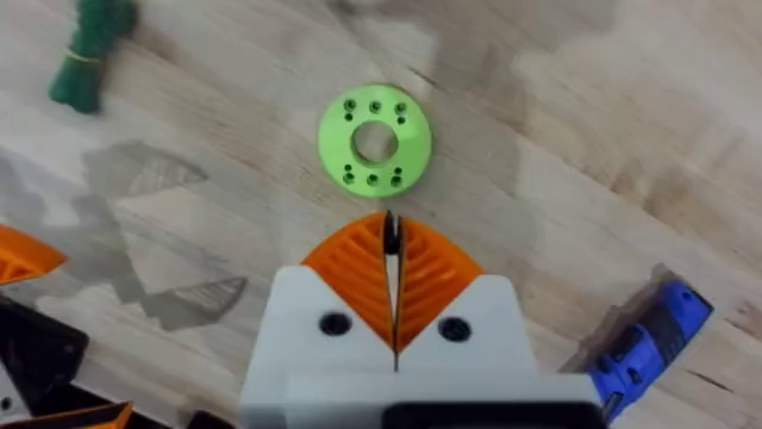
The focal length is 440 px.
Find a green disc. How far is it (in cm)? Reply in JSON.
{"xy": [375, 138], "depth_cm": 35.8}
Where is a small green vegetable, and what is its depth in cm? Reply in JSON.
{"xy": [87, 45], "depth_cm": 31.8}
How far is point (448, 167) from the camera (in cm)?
36.5
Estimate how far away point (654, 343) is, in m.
0.38
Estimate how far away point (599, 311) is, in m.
0.41
